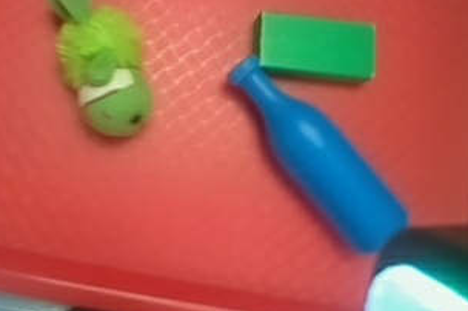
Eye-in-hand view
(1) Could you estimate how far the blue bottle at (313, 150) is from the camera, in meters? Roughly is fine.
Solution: 0.23 m
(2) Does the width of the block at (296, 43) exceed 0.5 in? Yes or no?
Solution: yes
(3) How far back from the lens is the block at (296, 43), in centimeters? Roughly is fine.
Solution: 25 cm
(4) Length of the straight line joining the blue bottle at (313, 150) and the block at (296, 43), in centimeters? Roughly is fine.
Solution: 5 cm
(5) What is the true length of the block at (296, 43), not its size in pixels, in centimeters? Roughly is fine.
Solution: 6 cm
